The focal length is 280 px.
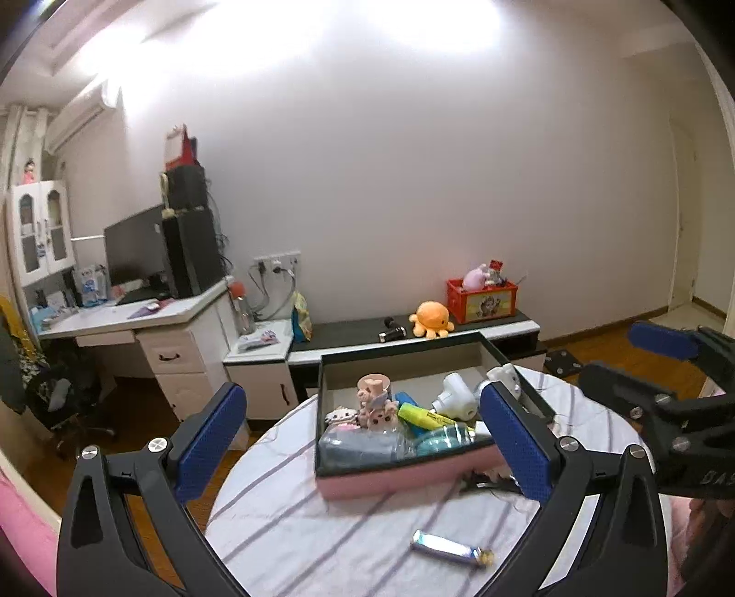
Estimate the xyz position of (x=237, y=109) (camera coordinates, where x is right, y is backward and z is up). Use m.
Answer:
(-0.637, -1.113, 0.998)

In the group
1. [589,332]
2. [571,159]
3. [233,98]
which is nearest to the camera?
[233,98]

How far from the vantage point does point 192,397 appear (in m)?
1.02

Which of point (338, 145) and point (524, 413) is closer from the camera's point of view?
point (524, 413)

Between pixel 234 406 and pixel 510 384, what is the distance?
1.134ft

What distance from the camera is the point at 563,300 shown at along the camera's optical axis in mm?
1553

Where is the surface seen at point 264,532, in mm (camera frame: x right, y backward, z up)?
(-102, -213, -243)

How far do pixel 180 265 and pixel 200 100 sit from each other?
0.95 meters

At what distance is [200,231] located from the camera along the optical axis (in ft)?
3.66

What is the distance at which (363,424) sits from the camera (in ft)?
1.09

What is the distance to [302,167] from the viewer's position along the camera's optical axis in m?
1.25

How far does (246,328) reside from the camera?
53.43 inches

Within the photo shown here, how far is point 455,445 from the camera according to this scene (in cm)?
26.3

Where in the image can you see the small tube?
(453, 549)

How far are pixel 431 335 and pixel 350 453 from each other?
98.7 centimetres

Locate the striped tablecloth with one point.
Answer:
[285,515]

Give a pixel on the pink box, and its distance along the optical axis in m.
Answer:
[395, 473], 0.252 m

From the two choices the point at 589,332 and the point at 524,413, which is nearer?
the point at 524,413

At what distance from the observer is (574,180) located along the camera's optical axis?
1291 mm

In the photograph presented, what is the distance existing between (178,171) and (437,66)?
138.7cm
